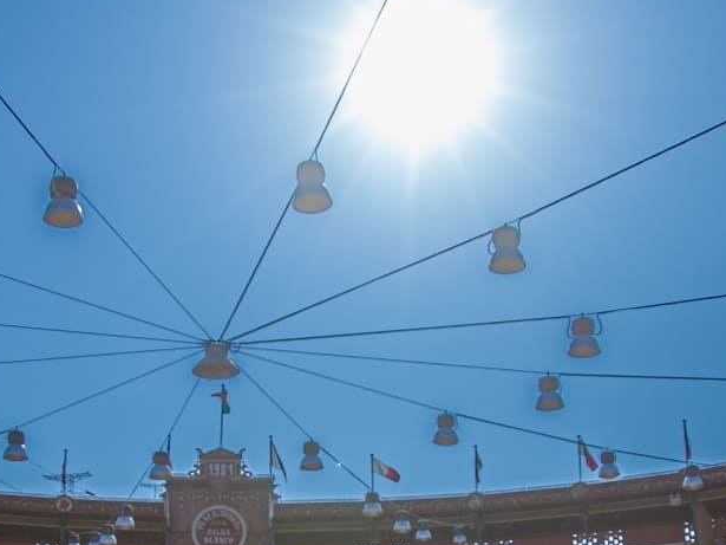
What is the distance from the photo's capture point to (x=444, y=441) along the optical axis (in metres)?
27.1

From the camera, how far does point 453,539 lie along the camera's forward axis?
117ft

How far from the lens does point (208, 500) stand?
1349 inches

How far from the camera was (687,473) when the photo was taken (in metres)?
31.1

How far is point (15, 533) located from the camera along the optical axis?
34.9 metres

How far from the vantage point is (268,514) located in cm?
3435
